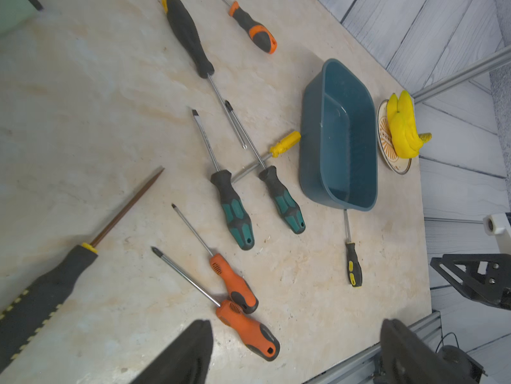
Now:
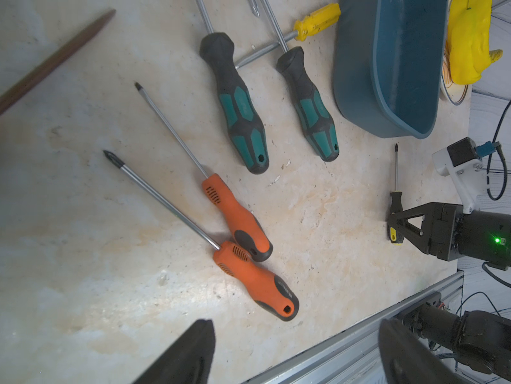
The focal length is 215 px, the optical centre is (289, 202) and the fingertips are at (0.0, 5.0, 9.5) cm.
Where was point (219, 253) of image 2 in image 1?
[220, 309]
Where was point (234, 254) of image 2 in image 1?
[230, 309]
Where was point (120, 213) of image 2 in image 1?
[157, 286]
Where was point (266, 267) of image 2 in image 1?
[254, 318]
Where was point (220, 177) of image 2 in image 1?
[221, 255]
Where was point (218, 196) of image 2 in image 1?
[220, 268]
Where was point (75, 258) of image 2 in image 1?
[129, 318]
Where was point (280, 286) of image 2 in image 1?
[264, 332]
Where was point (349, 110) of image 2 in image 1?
[311, 196]
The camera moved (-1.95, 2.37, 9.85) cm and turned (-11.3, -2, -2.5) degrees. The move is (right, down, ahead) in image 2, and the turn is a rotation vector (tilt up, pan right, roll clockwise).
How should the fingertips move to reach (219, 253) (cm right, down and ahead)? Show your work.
Same point in image 1: (220, 309)
Lens distortion: small
Without the rotation = (220, 309) rotated by (11.3, 2, 2.5) degrees = (229, 257)
Disparity in x = 229 − 219 = 10 px
Pixels from centre = 229 − 289 = -60 px
Depth = (focal length × move right − pixels from centre × move ahead) / disparity = (215 × (-1.95) − (-60) × 9.85) / 10 = (-419.25 − (-591)) / 10 = 171.75 / 10 = 17.2 cm
Right of the camera ≈ -5.6 cm
Down from the camera ≈ 3.9 cm
Offset = (right, down, depth) − fingertips = (-5.6, 3.9, 17.2) − (0.0, 5.0, 9.5) = (-5.6, -1.1, 7.7) cm
Would closing now pinch that exact spot? no
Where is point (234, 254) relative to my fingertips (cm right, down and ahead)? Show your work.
Same point in image 1: (230, 309)
Lens distortion: small
Without the rotation = (230, 309) rotated by (11.3, 2, 2.5) degrees = (239, 257)
Disparity in x = 239 − 234 = 5 px, too small to triangulate
Depth ≈ 17.9 cm
Right of the camera ≈ -4.6 cm
Down from the camera ≈ 4.1 cm
Offset = (right, down, depth) − fingertips = (-4.6, 4.1, 17.9) − (0.0, 5.0, 9.5) = (-4.6, -0.9, 8.4) cm
Would closing now pinch that exact spot? no
